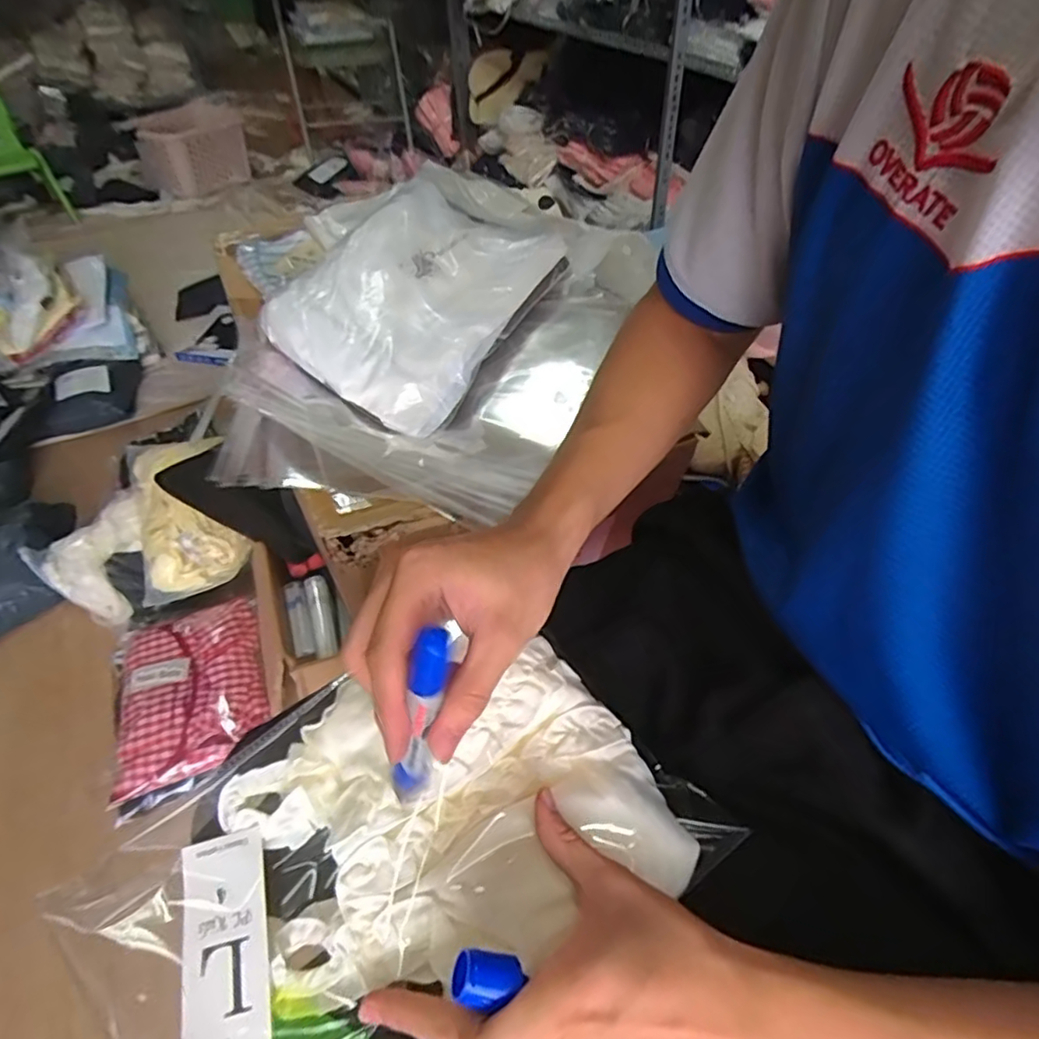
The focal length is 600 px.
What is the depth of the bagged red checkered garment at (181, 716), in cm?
93.7
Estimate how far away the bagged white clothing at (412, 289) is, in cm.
68.9
